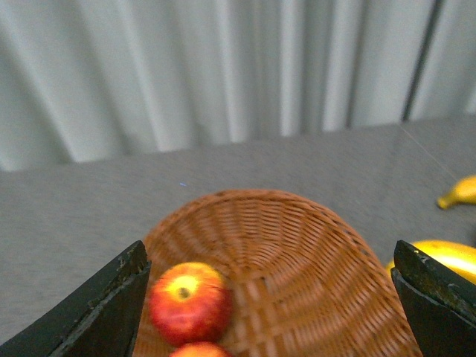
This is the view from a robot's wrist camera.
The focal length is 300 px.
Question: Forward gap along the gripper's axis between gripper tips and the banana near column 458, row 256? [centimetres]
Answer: 14.7

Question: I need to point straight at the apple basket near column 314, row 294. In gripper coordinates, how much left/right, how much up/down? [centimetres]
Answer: right: 7.1, down: 18.3

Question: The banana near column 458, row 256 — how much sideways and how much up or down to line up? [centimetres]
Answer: right: 21.9, down: 14.8

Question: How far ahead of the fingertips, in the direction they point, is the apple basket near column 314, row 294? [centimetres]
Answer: 13.0

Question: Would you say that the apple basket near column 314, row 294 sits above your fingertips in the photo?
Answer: no

